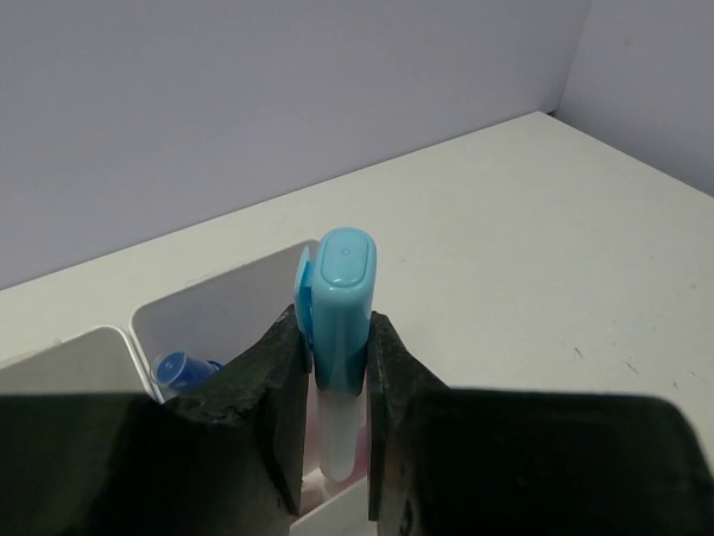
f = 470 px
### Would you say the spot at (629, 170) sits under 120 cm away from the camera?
Yes

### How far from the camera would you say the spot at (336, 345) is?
12.1 cm

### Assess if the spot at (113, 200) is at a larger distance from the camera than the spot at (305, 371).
Yes

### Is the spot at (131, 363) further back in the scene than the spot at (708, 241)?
No

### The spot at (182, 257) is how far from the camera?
41.4 cm

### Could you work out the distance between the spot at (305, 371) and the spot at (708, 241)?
47.1 cm

